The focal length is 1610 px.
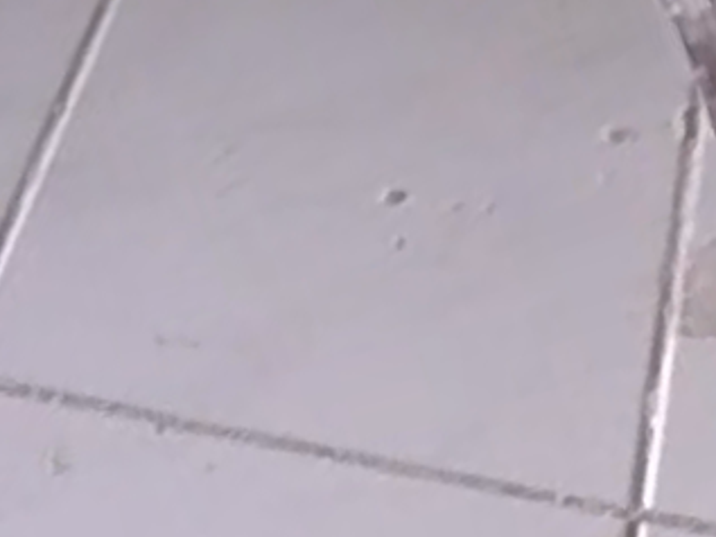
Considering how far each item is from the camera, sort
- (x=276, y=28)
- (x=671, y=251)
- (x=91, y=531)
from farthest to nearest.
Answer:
(x=276, y=28) → (x=671, y=251) → (x=91, y=531)

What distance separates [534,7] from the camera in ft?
2.64

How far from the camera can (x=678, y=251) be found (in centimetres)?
72.7

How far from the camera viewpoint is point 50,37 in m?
0.82

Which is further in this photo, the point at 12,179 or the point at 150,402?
the point at 12,179

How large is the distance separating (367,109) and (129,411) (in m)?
0.19

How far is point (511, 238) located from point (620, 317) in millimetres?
62

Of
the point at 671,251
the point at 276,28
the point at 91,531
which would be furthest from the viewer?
the point at 276,28

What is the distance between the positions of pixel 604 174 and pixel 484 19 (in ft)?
0.36

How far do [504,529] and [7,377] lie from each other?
224mm

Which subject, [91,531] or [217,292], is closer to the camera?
[91,531]

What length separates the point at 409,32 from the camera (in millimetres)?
799

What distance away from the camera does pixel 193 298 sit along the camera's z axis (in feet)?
2.38

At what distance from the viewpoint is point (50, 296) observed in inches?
28.64

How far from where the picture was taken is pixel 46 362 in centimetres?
70.4

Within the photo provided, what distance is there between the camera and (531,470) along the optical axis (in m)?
0.67

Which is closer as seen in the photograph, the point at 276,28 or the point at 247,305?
the point at 247,305

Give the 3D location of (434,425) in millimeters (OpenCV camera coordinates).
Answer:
(32, 66, 681)

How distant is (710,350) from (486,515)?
0.409 feet

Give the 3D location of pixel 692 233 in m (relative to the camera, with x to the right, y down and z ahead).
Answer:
(0.151, -0.016, 0.731)

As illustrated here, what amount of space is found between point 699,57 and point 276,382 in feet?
0.87

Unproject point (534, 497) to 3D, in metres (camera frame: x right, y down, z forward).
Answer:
(0.072, 0.093, 0.663)

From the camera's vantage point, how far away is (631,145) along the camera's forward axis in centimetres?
75.7
